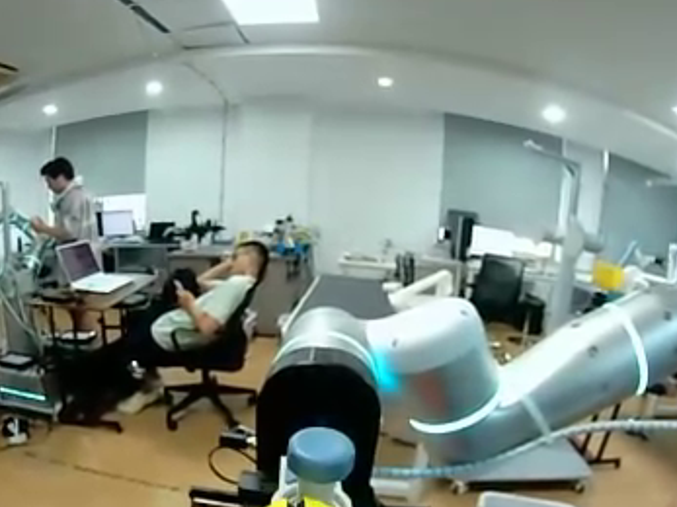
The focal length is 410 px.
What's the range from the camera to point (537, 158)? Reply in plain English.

The distance from the camera to point (537, 158) comes out to 4.96 m.

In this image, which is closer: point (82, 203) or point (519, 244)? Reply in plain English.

Depth-wise, of point (82, 203) and point (519, 244), the nearer is point (82, 203).

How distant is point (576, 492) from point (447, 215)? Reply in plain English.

The actual distance between point (447, 215) and point (576, 492) is close to 3.79 m.

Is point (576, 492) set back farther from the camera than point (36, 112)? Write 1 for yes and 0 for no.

0

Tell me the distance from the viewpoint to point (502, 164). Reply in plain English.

The distance between the lens and point (502, 164) is 4.98 m.

